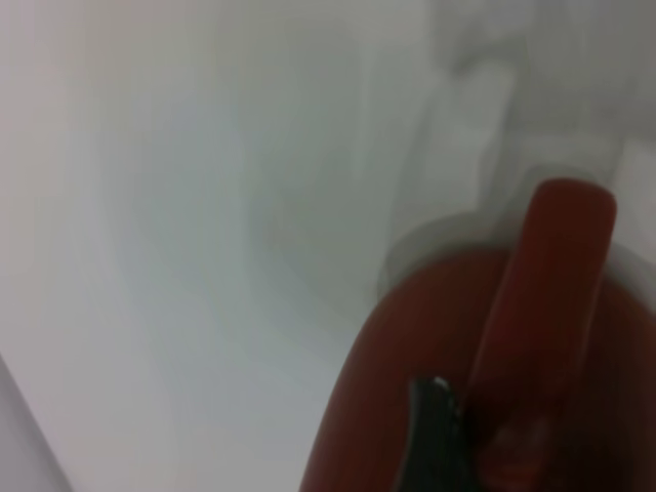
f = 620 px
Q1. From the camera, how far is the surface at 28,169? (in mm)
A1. around 207 mm

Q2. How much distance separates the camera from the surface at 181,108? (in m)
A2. around 0.163 m

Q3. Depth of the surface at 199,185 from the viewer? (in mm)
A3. around 180 mm

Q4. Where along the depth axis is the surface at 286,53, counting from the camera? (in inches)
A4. around 5.5 in

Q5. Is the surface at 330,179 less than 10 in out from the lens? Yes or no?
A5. yes

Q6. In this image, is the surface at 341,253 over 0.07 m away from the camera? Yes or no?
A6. yes

